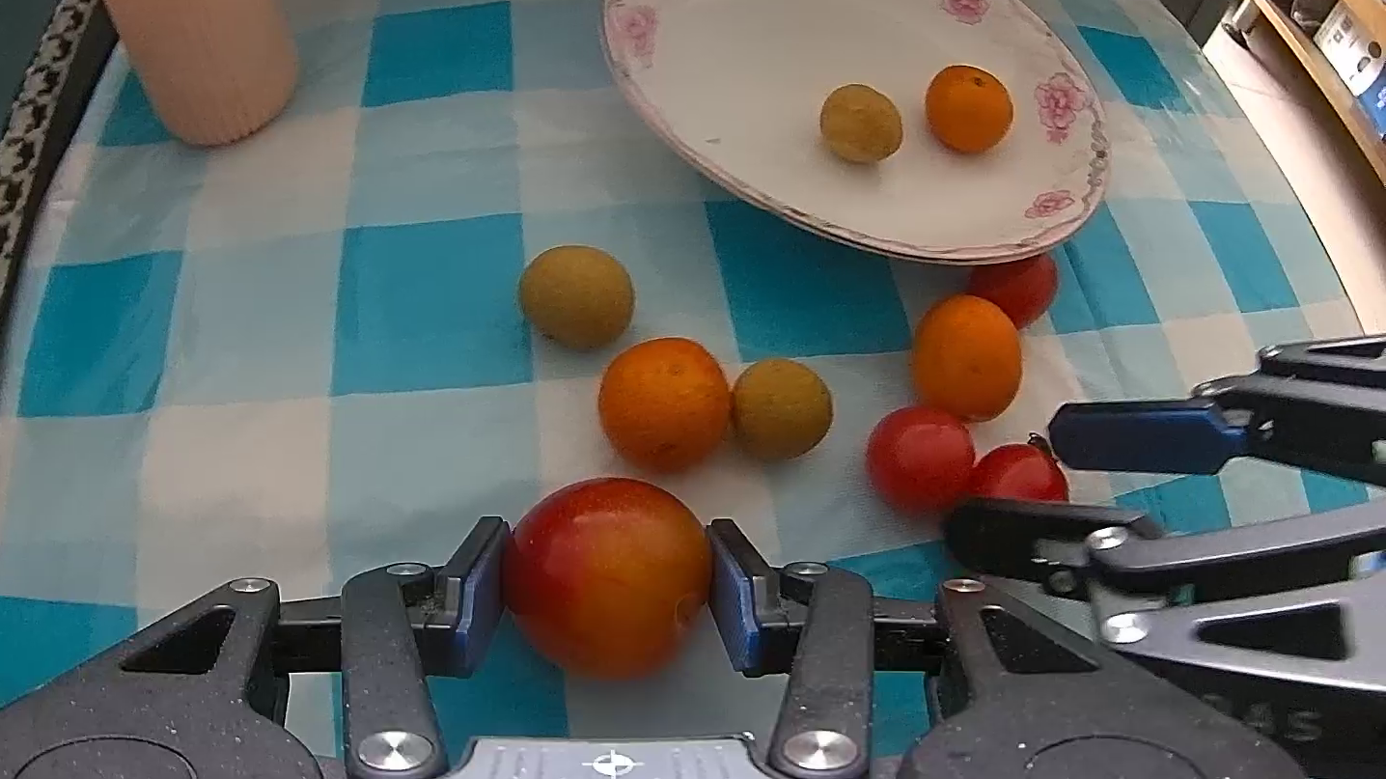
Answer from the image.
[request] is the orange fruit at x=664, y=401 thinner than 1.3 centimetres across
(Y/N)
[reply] N
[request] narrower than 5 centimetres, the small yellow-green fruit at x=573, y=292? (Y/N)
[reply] Y
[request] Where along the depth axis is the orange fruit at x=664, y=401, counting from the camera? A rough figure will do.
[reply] The distance between the lens and the orange fruit at x=664, y=401 is 17 centimetres.
